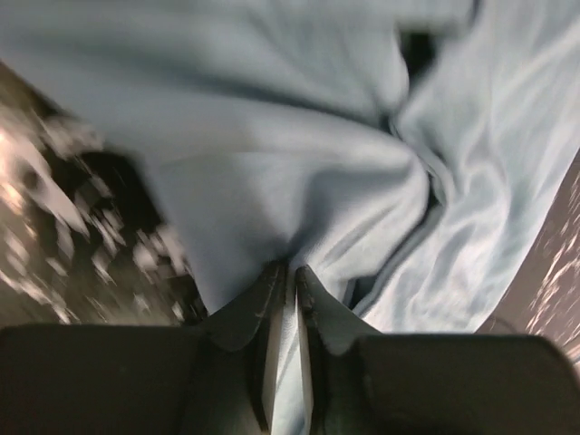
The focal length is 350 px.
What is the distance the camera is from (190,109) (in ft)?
0.327

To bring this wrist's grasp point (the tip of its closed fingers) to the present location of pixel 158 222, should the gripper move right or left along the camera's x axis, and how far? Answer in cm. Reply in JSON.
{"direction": "left", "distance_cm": 4.2}

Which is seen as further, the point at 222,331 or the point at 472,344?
the point at 222,331

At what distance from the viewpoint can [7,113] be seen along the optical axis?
8.4cm

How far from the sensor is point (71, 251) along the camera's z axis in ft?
0.354

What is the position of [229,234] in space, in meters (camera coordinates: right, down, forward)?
(-0.022, 0.005, 0.125)

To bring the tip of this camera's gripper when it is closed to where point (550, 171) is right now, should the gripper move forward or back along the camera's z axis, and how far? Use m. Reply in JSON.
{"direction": "forward", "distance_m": 0.022}

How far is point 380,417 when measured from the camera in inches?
1.44

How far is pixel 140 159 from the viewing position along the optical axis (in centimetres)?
10.3

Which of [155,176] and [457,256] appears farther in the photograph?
[457,256]

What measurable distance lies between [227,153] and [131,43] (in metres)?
0.038

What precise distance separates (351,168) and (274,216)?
0.032 metres

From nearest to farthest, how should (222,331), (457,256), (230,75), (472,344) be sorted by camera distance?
(472,344), (222,331), (230,75), (457,256)

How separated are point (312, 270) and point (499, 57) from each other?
10.7 centimetres

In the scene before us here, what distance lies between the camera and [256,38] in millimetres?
95

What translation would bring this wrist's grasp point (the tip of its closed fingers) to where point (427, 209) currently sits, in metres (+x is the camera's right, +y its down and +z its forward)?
(0.061, -0.024, 0.004)

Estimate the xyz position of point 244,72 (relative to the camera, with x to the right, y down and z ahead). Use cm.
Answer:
(-1.3, -4.2, 9.9)

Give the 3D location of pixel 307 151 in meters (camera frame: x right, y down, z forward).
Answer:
(0.005, -0.023, 0.117)

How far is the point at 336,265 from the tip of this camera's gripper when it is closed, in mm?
21

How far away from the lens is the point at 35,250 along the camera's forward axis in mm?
103

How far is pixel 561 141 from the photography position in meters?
0.163

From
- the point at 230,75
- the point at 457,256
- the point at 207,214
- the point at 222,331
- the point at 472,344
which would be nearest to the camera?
the point at 472,344

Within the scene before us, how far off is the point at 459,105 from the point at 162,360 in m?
0.135

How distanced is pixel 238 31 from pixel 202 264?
77 millimetres

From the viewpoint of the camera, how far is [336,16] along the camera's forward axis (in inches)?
3.90
